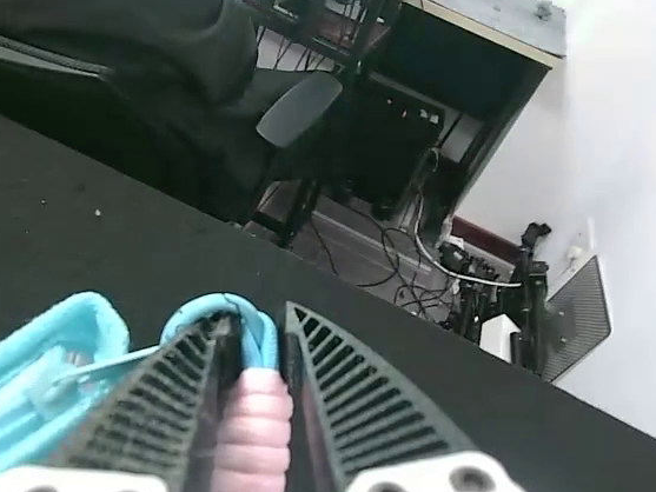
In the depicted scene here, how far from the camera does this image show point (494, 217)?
157.1cm

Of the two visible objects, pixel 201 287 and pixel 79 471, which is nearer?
pixel 79 471

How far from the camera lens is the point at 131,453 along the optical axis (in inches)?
3.25

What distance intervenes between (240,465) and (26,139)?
40.4 centimetres

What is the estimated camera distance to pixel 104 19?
53.3 cm

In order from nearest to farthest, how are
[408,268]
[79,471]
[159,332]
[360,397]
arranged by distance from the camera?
[79,471] < [360,397] < [159,332] < [408,268]

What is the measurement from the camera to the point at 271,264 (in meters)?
0.405

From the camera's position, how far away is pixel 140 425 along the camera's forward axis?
8.8 centimetres

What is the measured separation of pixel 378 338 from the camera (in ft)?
1.273

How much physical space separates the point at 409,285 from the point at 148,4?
40.04 inches

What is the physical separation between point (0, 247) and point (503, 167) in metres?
1.399

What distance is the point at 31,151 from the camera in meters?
0.413

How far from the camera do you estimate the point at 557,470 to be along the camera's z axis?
14.12 inches

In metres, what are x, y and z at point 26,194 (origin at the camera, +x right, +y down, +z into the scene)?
(-0.222, -0.038, 0.384)

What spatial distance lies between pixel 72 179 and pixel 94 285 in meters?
0.105

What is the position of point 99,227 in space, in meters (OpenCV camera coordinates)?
(-0.167, -0.013, 0.383)

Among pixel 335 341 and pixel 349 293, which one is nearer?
pixel 335 341

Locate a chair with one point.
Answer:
(299, 110)
